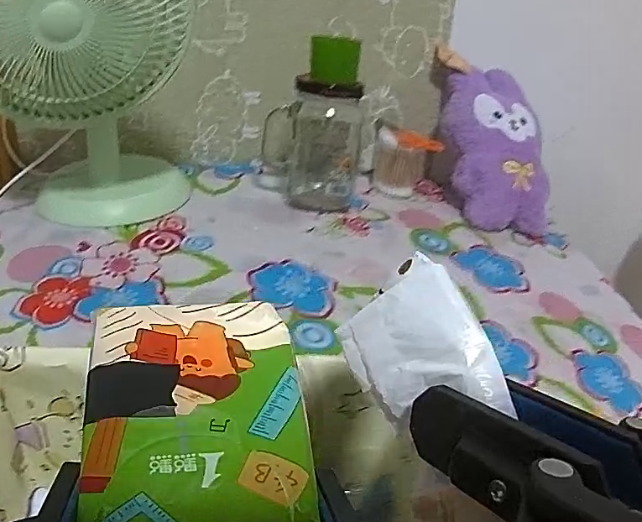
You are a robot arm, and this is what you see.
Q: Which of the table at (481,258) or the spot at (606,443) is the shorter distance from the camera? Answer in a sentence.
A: Out of the table at (481,258) and the spot at (606,443), closest to the camera is the spot at (606,443).
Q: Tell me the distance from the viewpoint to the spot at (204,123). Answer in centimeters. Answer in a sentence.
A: Relative to the camera, the spot at (204,123) sits at a depth of 63.7 centimeters.
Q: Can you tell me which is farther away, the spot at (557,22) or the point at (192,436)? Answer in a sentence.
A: For the spot at (557,22) versus the point at (192,436), the deeper object is the spot at (557,22).
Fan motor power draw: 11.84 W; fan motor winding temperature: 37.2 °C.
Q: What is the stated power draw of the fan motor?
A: 11.84 W
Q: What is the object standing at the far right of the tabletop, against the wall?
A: A purple plush toy
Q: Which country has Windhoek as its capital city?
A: Windhoek is the capital city of Namibia.
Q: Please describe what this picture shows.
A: The picture shows a table with a floral cover holding a green fan, a glass jar mug, a container of thin sticks and a purple plush toy, with a colourful illustrated box, a white wrapper and dark gripper parts in the foreground.
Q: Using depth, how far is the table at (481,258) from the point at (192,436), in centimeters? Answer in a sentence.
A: A string stretched from the table at (481,258) to the point at (192,436) would measure 47.2 centimeters.
